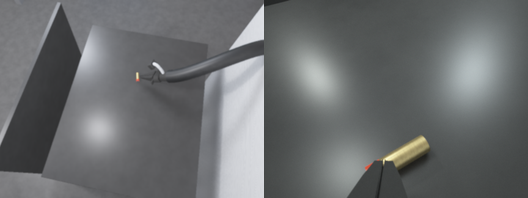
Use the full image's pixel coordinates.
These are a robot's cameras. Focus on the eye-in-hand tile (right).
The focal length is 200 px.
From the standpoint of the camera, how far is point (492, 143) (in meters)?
0.16

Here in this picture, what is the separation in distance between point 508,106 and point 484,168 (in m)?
0.06

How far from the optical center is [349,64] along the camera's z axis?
235mm

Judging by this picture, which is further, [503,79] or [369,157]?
[503,79]

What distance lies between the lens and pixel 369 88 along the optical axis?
0.21 meters

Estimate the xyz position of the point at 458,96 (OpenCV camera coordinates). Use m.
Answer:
(0.059, -0.003, 0.190)

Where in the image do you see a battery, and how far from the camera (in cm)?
(407, 153), 14.8 cm

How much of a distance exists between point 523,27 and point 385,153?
221 mm

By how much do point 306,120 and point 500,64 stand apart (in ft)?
0.67

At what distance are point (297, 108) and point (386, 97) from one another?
9.3cm

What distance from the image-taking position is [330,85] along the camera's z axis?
218 millimetres

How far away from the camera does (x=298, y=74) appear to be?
0.23 m

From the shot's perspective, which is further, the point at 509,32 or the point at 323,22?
the point at 323,22

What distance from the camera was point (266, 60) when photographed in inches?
10.21

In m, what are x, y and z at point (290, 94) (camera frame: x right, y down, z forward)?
(-0.115, -0.005, 0.217)

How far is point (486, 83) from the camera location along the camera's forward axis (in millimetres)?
196

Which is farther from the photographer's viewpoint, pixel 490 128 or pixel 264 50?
pixel 264 50

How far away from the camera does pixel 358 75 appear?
8.74 inches
